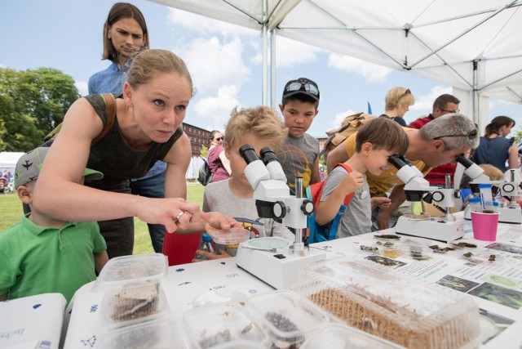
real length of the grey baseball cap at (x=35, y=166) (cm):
25
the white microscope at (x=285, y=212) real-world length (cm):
32
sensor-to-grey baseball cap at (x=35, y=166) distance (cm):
88
